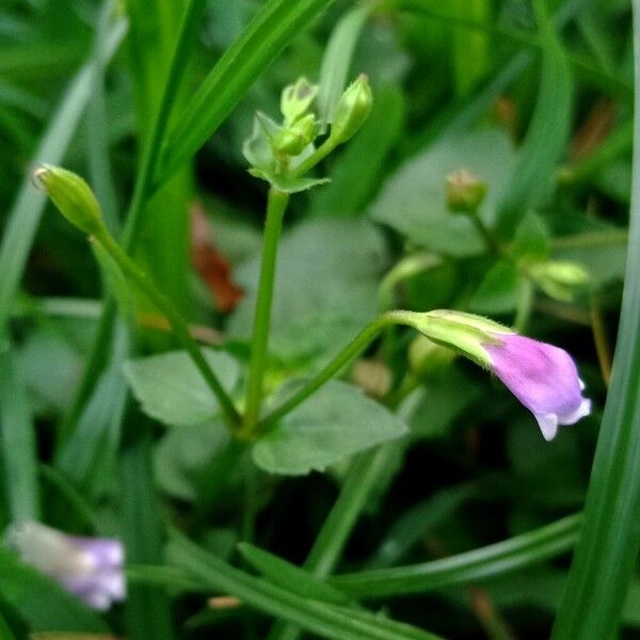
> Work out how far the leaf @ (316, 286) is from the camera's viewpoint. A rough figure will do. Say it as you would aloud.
eighteen centimetres
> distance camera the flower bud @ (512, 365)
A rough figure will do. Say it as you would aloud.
twelve centimetres
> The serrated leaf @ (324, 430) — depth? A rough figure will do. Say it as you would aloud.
fifteen centimetres
